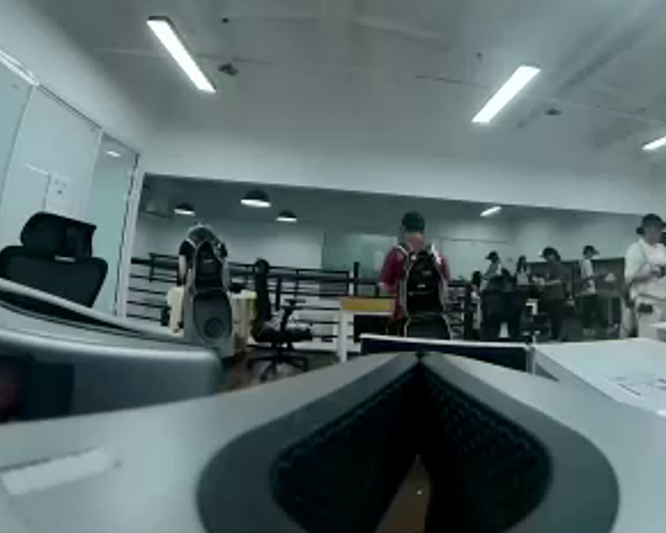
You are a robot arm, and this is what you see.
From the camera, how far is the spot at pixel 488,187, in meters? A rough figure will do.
roughly 4.36 meters
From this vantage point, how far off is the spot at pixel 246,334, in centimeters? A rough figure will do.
roughly 366 centimeters
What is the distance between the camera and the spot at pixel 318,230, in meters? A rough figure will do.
roughly 5.14 meters
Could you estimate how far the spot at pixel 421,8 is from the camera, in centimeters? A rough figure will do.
roughly 277 centimeters
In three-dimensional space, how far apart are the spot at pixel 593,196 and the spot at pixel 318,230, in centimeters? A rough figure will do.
roughly 424 centimeters
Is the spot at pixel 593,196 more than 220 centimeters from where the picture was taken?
yes
